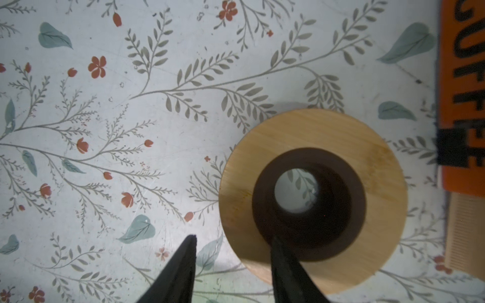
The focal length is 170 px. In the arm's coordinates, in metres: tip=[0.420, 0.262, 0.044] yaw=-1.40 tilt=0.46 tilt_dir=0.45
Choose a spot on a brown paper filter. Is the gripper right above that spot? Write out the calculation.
Brown paper filter: at (342, 238)
Going straight down, the gripper lands at: (233, 239)
Gap right in the picture ≈ 0.061 m
Gap up in the picture ≈ 0.004 m
Picture right, in the arm's axes = (cos(yaw), sin(yaw)) = (cos(-1.40), sin(-1.40)) = (0.170, -0.985)
Picture up, in the arm's axes = (-sin(yaw), cos(yaw)) = (0.985, 0.170)
Move = gap right * picture right + gap up * picture up = 0.061 * (0.170, -0.985) + 0.004 * (0.985, 0.170) = (0.014, -0.059) m
Goal = tip + move = (0.420, 0.262) + (0.014, -0.059) = (0.434, 0.203) m
Distance to move = sqrt(0.014^2 + (-0.059)^2) = 0.061 m
Lined up (within 0.02 m)? 0.061 >= 0.02, so no
